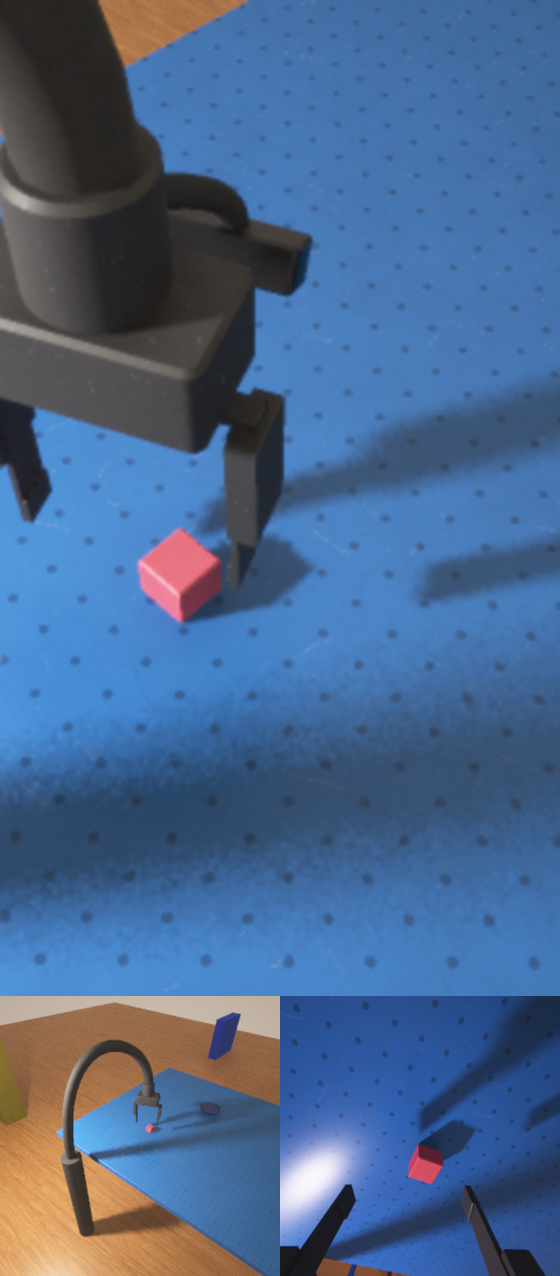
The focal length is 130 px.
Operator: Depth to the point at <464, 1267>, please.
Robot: 28.7 centimetres, roughly.
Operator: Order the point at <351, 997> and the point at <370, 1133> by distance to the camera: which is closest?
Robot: The point at <351, 997> is nearer.
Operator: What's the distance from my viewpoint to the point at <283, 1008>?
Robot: Looks like 9.8 centimetres.
